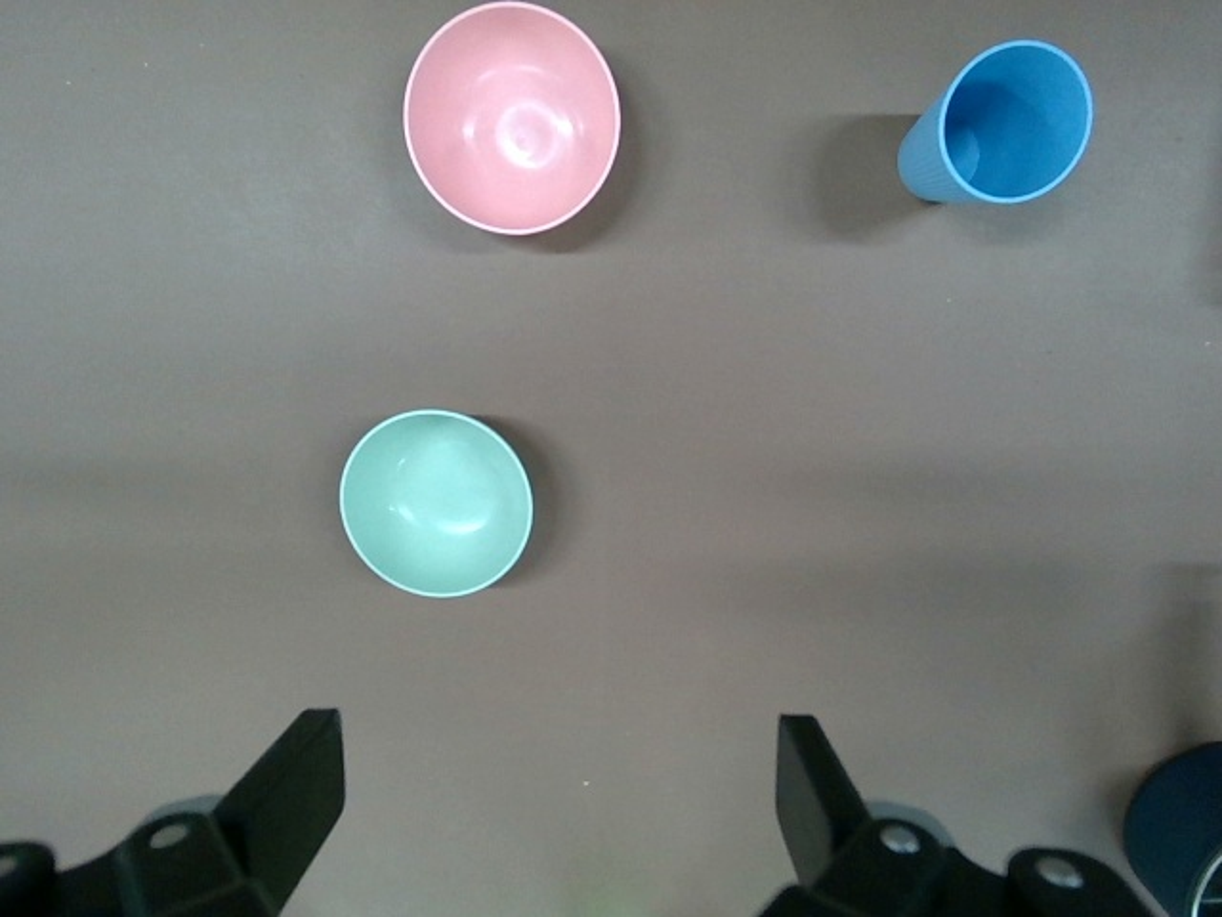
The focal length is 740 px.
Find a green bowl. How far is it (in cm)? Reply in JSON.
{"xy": [434, 491], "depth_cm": 56.2}
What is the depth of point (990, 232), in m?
0.512
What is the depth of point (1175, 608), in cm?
56.5
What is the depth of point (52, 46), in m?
0.505
